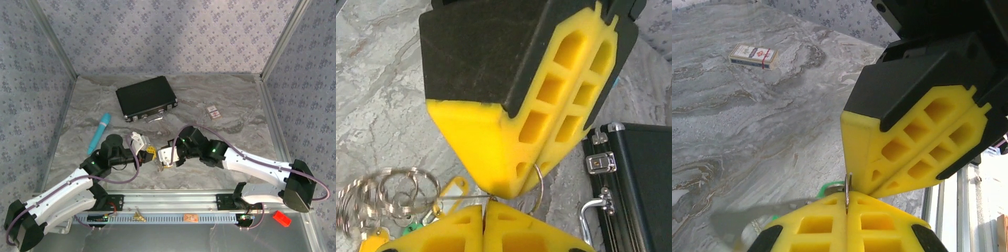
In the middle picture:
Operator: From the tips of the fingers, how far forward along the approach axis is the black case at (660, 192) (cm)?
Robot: about 21.8 cm
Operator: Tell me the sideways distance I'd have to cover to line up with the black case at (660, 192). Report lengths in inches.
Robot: right: 9.5 in
